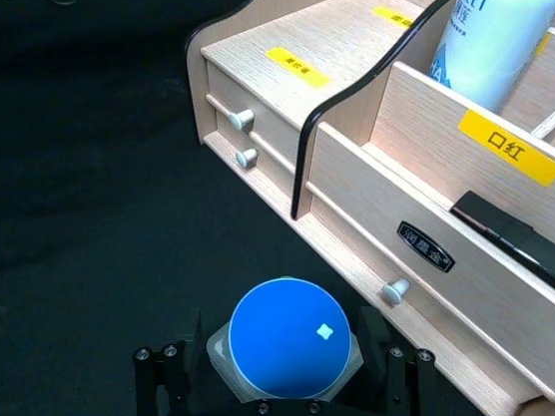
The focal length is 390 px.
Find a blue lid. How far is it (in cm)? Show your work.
Location: (289, 334)
Opposite edges: (229, 338), (350, 338)
Apparent size = 350 - 229 = 121 px
Actual size: about 5.3 cm
Depth = focal length * actual size / apparent size = 390 * 5.3 / 121 = 17.1 cm
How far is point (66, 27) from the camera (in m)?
0.444
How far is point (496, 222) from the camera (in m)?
0.197
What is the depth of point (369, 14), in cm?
29.7
